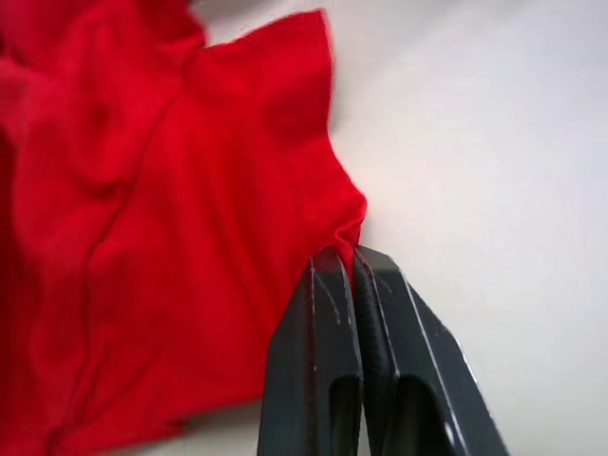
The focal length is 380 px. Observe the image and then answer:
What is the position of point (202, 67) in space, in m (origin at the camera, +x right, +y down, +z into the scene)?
(-0.040, -0.063, 0.148)

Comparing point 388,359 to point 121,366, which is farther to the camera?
point 121,366

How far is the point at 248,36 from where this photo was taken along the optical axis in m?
0.144

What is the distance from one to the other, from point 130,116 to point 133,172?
0.028 metres

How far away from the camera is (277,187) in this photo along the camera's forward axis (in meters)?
0.112

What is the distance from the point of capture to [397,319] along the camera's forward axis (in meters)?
0.065

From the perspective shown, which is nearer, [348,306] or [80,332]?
[348,306]

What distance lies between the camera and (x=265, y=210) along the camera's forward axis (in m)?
0.109

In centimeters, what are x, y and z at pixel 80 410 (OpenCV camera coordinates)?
(-6.6, 5.4, 10.8)

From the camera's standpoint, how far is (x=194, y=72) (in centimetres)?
14.9

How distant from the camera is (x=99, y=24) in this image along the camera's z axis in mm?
167

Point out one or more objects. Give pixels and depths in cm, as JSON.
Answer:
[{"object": "cloth", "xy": [191, 218], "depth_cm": 12.1}]

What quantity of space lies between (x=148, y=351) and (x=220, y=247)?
0.038 m

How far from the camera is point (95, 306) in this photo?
11.7 cm

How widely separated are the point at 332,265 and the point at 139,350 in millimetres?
73

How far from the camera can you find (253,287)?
10.4 cm

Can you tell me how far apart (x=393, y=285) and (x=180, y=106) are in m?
0.114
